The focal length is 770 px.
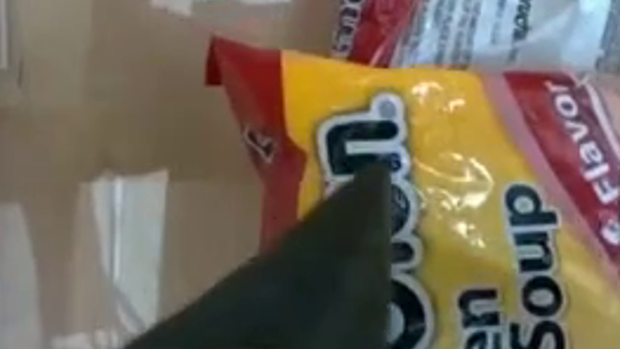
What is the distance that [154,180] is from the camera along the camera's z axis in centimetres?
17.1

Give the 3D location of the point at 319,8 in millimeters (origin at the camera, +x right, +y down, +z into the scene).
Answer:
(2, -38, 172)

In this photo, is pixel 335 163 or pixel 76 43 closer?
pixel 335 163

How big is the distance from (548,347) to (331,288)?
52 millimetres

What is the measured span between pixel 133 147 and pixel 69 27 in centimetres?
2.8

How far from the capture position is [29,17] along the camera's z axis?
0.16 metres

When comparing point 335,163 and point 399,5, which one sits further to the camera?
point 399,5

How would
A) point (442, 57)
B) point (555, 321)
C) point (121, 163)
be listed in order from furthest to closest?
point (121, 163) > point (442, 57) > point (555, 321)

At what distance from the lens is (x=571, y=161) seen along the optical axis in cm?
11.3

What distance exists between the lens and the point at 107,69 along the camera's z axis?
0.16 metres

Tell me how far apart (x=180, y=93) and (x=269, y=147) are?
0.05 meters

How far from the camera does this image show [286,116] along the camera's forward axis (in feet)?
0.39

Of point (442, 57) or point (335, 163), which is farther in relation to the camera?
point (442, 57)

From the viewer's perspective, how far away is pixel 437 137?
0.11 m

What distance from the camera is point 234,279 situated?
75 mm

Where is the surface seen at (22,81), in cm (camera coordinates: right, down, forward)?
(-5.6, -1.9, 15.9)

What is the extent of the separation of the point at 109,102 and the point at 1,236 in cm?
3.4

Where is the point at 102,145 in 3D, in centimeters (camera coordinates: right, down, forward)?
(-4.2, -0.7, 16.7)

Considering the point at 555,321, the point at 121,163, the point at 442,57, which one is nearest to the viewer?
the point at 555,321

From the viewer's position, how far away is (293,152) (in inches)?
4.64

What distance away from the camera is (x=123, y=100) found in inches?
6.51

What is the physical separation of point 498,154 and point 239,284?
0.173ft

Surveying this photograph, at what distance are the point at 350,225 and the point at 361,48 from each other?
65 mm
